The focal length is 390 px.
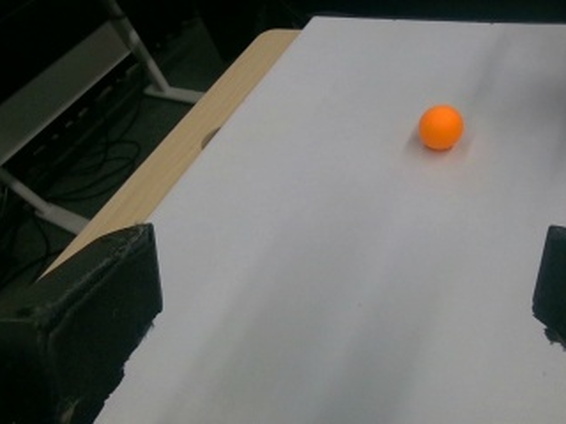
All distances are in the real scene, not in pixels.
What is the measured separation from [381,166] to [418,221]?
0.073 meters

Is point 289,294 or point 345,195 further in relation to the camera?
point 345,195

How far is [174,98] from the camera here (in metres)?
1.824

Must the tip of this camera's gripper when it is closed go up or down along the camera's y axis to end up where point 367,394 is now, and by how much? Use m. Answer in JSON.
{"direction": "down", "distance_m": 0.116}

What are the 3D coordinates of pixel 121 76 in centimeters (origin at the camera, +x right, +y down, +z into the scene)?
(-83.5, -70.2, 205.5)

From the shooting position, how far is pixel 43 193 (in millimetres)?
1697

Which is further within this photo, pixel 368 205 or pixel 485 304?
pixel 368 205

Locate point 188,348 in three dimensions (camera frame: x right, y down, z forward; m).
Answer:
(-0.075, 0.111, 0.315)

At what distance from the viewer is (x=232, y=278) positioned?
34.2 cm

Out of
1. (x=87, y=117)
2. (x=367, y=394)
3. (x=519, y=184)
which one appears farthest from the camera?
(x=87, y=117)

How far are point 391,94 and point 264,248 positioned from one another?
0.227m

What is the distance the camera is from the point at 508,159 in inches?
12.92

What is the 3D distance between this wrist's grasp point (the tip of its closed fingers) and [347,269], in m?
0.209

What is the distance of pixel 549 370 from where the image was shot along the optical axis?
0.230 metres

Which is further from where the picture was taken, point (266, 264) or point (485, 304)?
point (266, 264)

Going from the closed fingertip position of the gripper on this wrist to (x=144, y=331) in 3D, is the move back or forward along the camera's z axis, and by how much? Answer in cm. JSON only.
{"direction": "back", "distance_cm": 3.1}

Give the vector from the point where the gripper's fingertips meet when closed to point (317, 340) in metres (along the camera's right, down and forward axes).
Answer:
(0.008, 0.089, 0.175)

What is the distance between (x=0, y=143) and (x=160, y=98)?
68.0cm

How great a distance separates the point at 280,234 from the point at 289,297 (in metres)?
0.065

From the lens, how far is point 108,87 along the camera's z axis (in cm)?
204.5

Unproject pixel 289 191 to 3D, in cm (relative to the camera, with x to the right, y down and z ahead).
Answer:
(0.7, -2.0, 38.3)

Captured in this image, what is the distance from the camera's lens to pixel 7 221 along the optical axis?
1.649 m

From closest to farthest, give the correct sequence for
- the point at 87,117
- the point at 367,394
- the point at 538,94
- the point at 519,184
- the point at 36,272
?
the point at 367,394
the point at 519,184
the point at 538,94
the point at 36,272
the point at 87,117

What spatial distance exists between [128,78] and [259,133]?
1.917 meters

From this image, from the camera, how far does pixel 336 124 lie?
41.9 centimetres

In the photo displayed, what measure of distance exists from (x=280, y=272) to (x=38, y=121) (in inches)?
62.07

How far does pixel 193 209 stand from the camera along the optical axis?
1.333 ft
